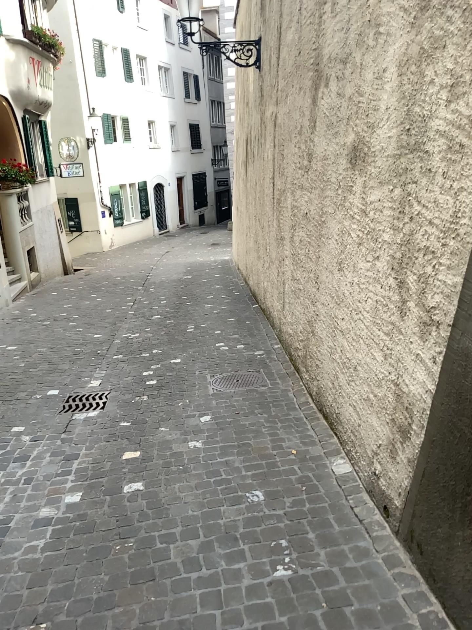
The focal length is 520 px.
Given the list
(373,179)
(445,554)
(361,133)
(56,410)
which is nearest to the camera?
(445,554)

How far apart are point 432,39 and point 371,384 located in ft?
4.74

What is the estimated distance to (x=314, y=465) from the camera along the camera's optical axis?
297 centimetres

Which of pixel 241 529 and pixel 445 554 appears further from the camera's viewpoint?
pixel 241 529

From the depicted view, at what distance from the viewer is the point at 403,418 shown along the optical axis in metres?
2.08

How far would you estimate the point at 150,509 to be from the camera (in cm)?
265

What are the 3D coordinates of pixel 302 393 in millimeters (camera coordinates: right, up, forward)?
(544, -690, 4219)

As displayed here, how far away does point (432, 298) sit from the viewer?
1.80 metres

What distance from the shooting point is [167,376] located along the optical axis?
4895 mm

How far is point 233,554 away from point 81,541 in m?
0.74

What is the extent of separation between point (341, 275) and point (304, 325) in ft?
3.91

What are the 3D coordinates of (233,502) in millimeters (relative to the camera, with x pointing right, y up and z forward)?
(-7, -981, 2650)

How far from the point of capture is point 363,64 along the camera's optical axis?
2529mm

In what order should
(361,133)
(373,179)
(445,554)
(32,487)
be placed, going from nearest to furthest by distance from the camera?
(445,554), (373,179), (361,133), (32,487)

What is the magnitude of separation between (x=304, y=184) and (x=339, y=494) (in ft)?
7.39

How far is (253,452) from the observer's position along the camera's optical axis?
3205 millimetres

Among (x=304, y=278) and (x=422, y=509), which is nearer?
(x=422, y=509)

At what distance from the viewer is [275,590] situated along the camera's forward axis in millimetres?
2010

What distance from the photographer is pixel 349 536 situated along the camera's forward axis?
89.6 inches

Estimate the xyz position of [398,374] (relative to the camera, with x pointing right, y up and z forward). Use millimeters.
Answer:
(663, -268, 2125)

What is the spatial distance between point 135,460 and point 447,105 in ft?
8.46

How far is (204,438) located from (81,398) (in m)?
1.48

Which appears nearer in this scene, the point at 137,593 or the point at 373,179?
the point at 137,593
